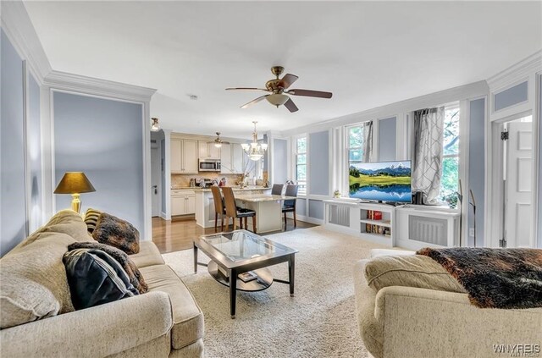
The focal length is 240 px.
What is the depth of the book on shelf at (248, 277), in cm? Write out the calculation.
Opposite edges: (239, 279), (256, 274)
Actual size: about 18.8 cm
Apparent size = sqrt((256 - 239)^2 + (279 - 274)^2) = 18 px
Depth = focal length * actual size / apparent size = 240 * 18.8 / 18 = 250.7 cm
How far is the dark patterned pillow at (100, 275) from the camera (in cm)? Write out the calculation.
Opposite edges: (73, 307), (138, 290)
Actual size: about 32.8 cm
Apparent size = sqrt((138 - 73)^2 + (307 - 290)^2) = 67 px
Depth = focal length * actual size / apparent size = 240 * 32.8 / 67 = 117.5 cm
